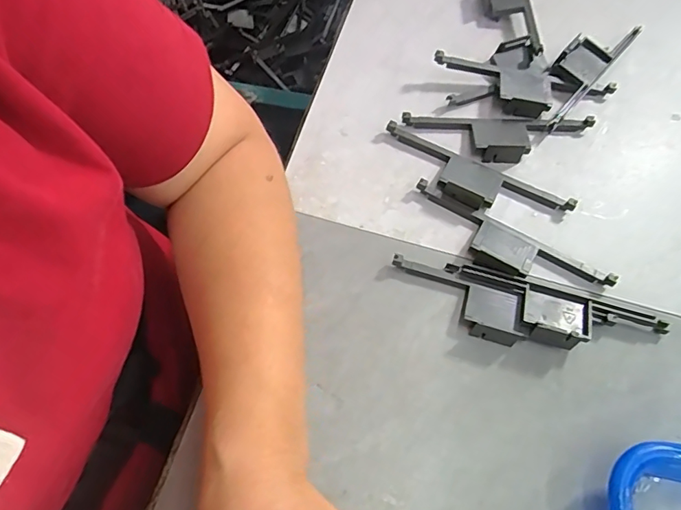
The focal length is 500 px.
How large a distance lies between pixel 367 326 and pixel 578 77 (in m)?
0.254

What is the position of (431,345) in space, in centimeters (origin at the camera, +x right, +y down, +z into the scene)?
(5.6, 5.5, 30.4)

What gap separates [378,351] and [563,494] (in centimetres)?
12.7

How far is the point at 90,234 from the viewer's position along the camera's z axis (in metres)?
0.189

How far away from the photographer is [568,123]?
37.3 cm

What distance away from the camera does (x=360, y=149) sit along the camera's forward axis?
360mm

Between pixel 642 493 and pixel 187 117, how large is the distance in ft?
0.997

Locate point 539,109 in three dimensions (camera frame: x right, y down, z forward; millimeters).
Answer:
(149, -109, 371)

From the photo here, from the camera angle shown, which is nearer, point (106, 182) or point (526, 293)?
point (106, 182)

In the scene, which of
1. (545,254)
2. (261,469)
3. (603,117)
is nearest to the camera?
(261,469)

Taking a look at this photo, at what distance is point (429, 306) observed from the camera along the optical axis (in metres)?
0.313

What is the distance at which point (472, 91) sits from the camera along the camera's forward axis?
1.255ft

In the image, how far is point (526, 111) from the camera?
0.372m

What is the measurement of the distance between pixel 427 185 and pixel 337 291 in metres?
0.098

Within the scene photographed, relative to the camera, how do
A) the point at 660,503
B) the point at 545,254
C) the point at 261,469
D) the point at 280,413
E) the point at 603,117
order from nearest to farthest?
the point at 261,469, the point at 280,413, the point at 660,503, the point at 545,254, the point at 603,117

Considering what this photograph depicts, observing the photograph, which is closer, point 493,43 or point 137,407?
point 137,407

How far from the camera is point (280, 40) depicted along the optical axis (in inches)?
29.48

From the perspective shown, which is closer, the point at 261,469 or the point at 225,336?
the point at 261,469

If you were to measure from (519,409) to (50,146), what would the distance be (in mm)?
266

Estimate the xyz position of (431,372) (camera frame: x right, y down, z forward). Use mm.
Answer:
(54, 70, 296)

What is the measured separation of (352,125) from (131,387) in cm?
23.0

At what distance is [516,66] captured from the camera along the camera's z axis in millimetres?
388

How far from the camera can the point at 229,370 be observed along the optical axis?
8.43 inches
